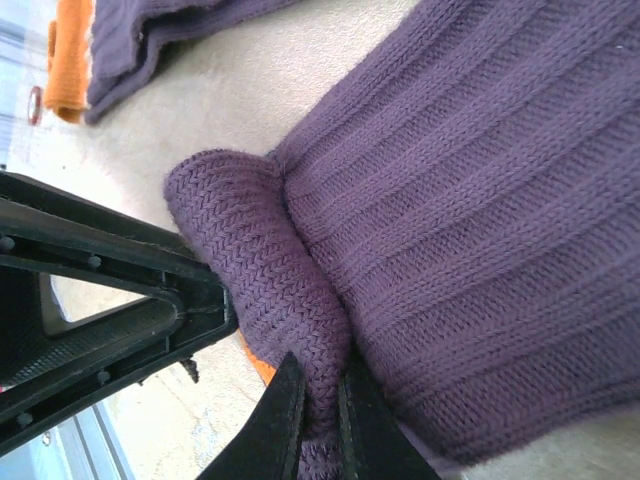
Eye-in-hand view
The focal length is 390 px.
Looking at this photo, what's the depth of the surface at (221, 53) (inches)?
6.2 in

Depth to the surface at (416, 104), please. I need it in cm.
8.8 cm

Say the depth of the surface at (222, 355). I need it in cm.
14.3 cm

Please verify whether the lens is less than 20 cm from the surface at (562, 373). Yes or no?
Yes

